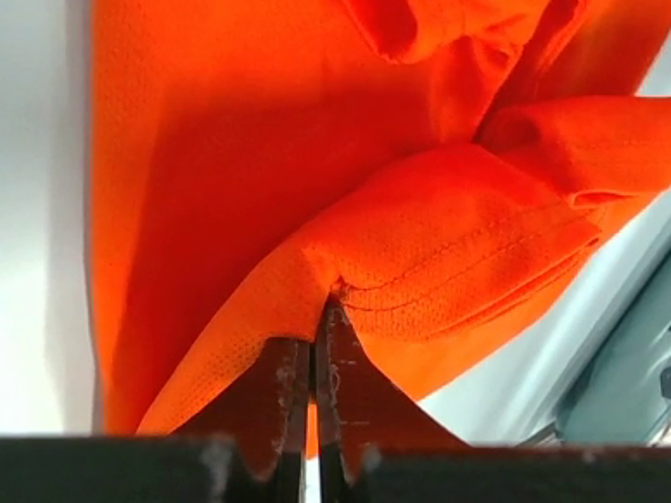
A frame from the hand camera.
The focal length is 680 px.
1. Give the depth of point column 177, row 85 relative to the camera. (Unit: cm) No need to be exact. Say it as you would aloud.
Fourteen centimetres
2. So is point column 666, row 346 further from the camera than 90 centimetres, would you say? Reply YES or NO.
NO
3. point column 0, row 201 vs point column 639, row 154, which is further away
Point column 639, row 154
4. For the log: distance between point column 639, row 154 and point column 666, row 346 (cm)? No need to be exact. Say it as you would aloud.
Thirty-eight centimetres
5. which is deeper point column 514, row 76 or point column 536, row 230
Point column 514, row 76
